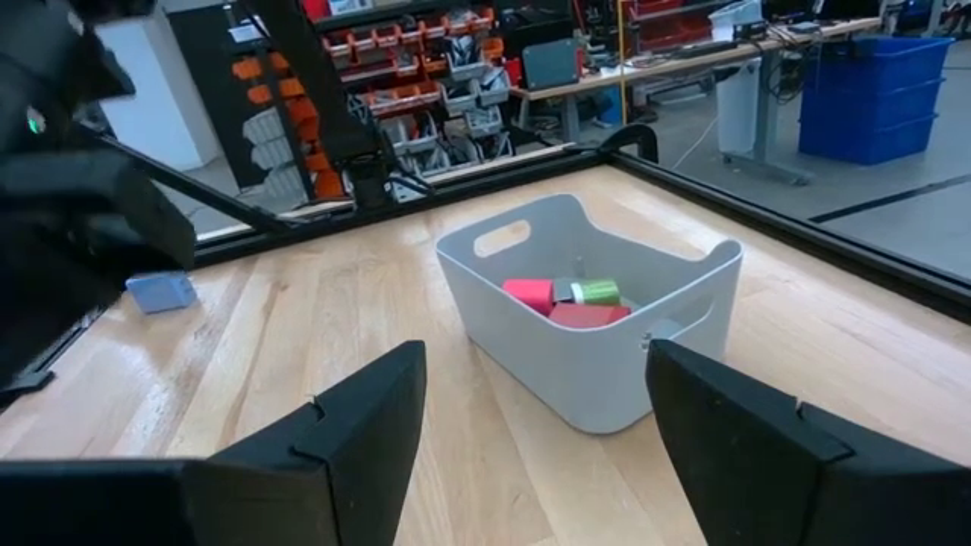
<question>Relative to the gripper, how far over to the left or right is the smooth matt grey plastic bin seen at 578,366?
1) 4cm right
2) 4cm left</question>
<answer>1</answer>
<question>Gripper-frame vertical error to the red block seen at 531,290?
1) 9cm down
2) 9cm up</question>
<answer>1</answer>
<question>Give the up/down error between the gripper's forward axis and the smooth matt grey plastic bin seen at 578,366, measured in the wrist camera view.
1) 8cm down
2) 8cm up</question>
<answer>1</answer>
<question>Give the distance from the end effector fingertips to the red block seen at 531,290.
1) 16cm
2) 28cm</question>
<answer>2</answer>
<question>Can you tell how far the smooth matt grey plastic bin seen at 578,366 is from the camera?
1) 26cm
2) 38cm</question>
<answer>1</answer>
